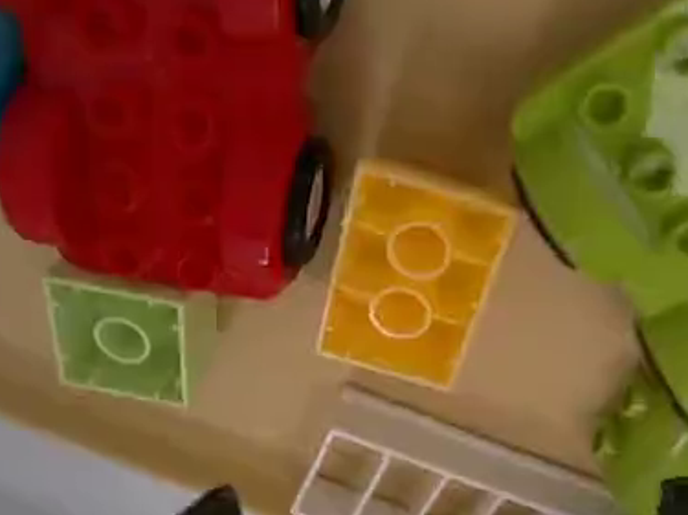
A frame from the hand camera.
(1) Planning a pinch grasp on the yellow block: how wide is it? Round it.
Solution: I'd put it at 3 centimeters.
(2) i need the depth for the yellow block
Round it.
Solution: Looks like 14 centimeters.
